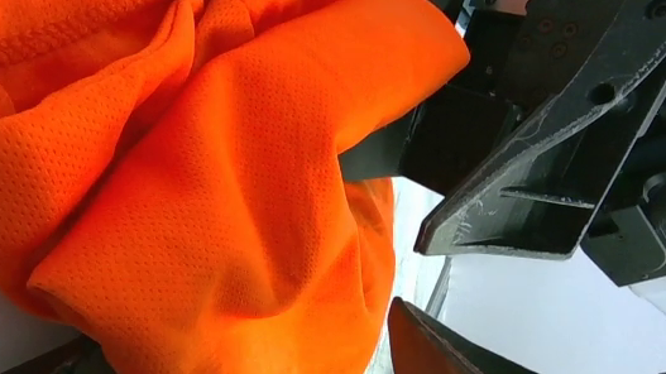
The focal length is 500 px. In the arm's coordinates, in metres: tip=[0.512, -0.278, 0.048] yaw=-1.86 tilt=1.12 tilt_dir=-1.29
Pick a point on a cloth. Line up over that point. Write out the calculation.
Cloth: pixel (128, 143)
Spot straight below the gripper: (170, 282)
Offset right in the image ≈ -0.029 m
Offset up in the image ≈ 0.052 m
Image right, in the arm's axes = (cos(yaw), sin(yaw)) = (cos(-1.86), sin(-1.86)) = (-0.285, -0.958)
Image up, in the arm's axes = (-sin(yaw), cos(yaw)) = (0.958, -0.285)
Move = offset right * image right + offset up * image up = -0.029 * (-0.285, -0.958) + 0.052 * (0.958, -0.285) = (0.058, 0.013) m
Target = tip + move = (0.512, -0.278) + (0.058, 0.013) = (0.570, -0.265) m
Distance to move = sqrt(0.058^2 + 0.013^2) = 0.059 m
Lined up before the move (within 0.02 m)? 0.059 >= 0.02, so no
